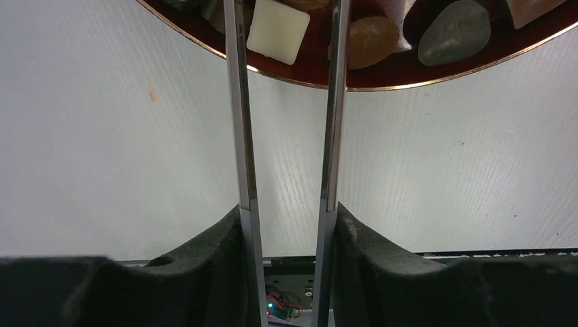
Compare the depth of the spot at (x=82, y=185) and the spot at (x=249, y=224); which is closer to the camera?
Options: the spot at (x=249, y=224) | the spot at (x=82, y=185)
the spot at (x=249, y=224)
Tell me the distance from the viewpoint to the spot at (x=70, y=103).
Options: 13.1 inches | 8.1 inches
8.1 inches
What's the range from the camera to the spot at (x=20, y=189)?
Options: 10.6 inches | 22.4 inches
10.6 inches
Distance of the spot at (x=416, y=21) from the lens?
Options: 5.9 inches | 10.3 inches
5.9 inches
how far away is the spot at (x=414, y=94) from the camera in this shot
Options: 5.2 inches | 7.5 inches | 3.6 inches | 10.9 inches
7.5 inches
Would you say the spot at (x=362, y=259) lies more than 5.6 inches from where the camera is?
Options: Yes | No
No
